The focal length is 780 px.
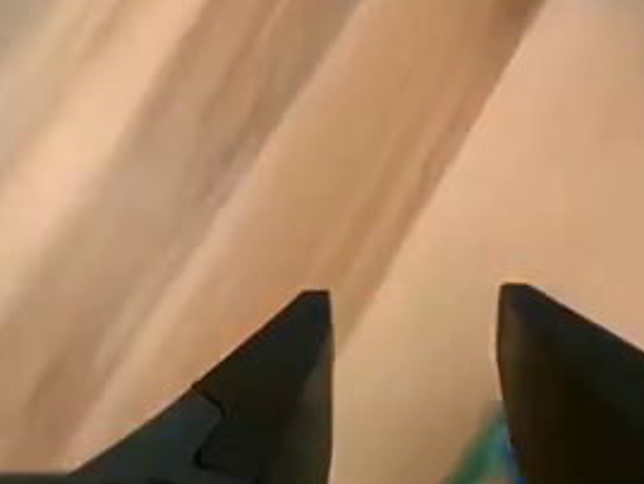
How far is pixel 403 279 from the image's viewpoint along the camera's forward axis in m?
0.200

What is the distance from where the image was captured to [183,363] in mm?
191

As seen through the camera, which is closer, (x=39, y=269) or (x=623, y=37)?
(x=39, y=269)

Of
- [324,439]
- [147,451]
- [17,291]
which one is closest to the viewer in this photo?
[147,451]

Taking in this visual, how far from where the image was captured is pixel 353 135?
0.671 feet

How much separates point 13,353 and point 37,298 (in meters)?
0.014

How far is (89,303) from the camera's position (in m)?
0.190

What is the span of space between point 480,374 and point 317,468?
0.120 m

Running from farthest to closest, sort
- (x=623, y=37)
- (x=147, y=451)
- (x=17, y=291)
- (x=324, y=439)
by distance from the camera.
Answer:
1. (x=623, y=37)
2. (x=17, y=291)
3. (x=324, y=439)
4. (x=147, y=451)

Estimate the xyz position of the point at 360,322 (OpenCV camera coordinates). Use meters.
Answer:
(0.010, 0.020, 0.197)

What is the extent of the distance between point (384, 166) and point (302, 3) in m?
0.050

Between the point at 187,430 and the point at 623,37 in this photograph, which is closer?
the point at 187,430

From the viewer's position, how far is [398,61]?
0.210 m

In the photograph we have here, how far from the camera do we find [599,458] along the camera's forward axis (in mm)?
74

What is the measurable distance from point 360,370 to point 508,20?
0.106m

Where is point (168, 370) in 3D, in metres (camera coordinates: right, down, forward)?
(-0.037, 0.030, 0.190)

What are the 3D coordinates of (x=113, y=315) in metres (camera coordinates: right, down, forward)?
(-0.050, 0.017, 0.191)

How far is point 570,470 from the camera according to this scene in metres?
0.081

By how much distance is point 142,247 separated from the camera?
19.4cm

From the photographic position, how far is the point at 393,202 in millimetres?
203

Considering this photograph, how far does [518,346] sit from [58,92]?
0.146 metres

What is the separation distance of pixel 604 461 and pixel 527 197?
142 mm
